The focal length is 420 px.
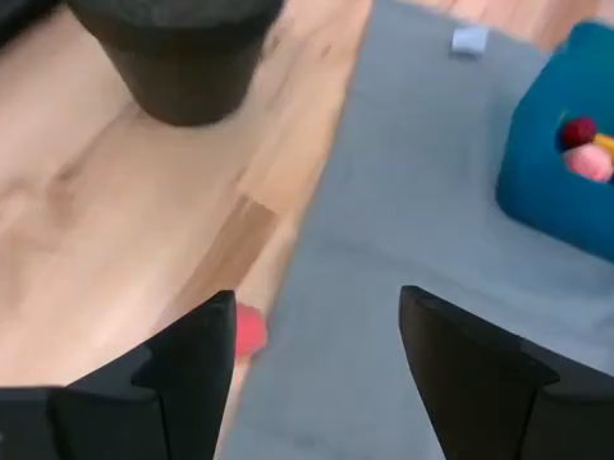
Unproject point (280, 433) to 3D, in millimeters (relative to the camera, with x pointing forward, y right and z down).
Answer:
(214, -14, 107)

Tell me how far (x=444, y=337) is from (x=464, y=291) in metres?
0.192

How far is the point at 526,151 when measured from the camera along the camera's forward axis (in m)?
0.265

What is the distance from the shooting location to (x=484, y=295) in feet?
0.863

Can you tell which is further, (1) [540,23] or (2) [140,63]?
(1) [540,23]

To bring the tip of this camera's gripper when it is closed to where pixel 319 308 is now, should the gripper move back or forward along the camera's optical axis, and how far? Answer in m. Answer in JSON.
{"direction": "forward", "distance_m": 0.133}

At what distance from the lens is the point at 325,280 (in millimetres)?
249

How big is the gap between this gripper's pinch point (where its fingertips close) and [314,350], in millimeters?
132

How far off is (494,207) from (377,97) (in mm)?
113

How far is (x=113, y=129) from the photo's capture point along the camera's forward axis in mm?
264

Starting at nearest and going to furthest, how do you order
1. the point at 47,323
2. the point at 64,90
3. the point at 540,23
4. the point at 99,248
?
the point at 47,323 → the point at 99,248 → the point at 64,90 → the point at 540,23

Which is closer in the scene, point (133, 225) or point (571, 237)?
point (133, 225)

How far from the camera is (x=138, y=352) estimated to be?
2.70 inches

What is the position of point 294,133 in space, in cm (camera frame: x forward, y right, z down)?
(28.8, -0.9, -6.7)

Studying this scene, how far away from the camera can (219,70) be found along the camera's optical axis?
216 millimetres

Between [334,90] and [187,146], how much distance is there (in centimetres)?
11.6

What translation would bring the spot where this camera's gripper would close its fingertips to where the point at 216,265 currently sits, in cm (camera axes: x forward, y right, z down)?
(13.4, -5.6, 0.1)

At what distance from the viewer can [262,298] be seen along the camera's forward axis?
0.241m

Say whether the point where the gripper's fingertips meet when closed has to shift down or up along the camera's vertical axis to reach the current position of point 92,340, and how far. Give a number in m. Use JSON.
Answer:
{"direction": "down", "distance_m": 0.040}

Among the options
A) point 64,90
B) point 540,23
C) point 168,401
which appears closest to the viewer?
point 168,401

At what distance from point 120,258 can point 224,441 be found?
117 mm

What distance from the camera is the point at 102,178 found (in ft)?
0.821

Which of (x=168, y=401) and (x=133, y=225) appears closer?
(x=168, y=401)

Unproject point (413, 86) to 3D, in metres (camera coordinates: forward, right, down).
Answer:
(0.320, 0.080, -0.109)

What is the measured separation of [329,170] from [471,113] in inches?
4.91

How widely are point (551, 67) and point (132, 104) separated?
0.283m

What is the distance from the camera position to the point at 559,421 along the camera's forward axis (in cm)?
5.5
